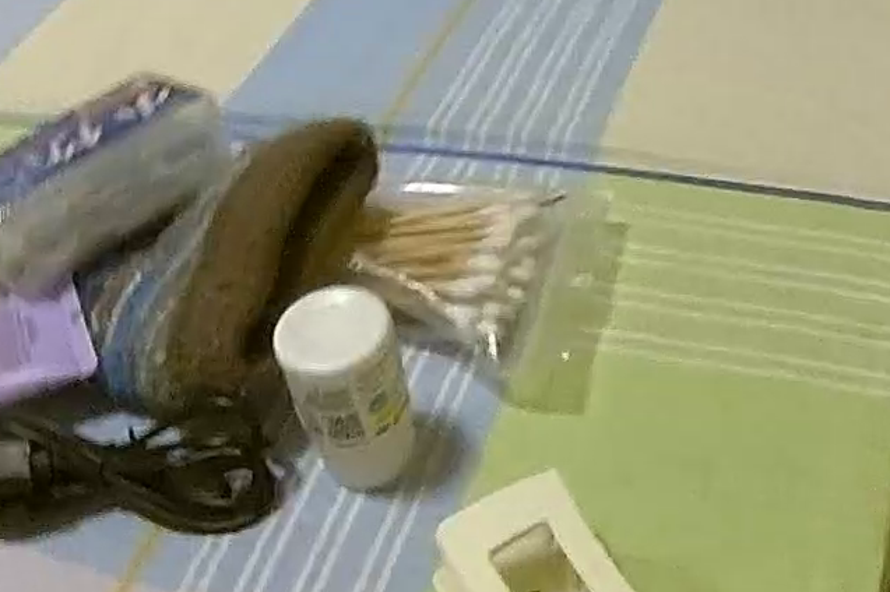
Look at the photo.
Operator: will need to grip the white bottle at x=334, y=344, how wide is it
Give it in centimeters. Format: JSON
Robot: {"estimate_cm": 2.6}
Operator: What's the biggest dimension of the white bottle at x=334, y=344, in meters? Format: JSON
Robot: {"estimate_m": 0.051}
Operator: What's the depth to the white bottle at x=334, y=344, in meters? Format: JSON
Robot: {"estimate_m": 0.227}
